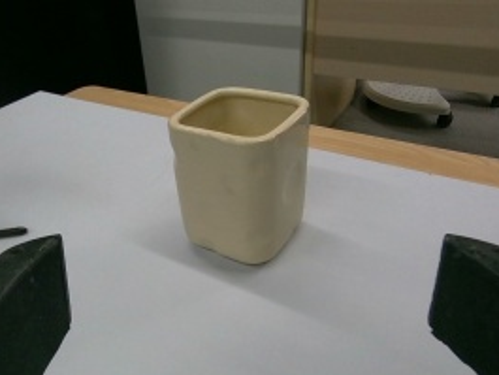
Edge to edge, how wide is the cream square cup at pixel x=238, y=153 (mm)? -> About 95 mm, judging by the image.
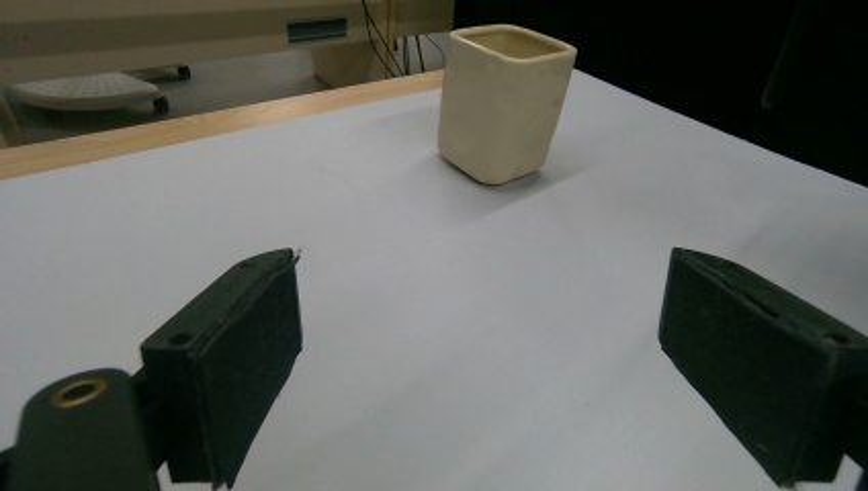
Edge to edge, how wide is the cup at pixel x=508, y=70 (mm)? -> About 95 mm, judging by the image.
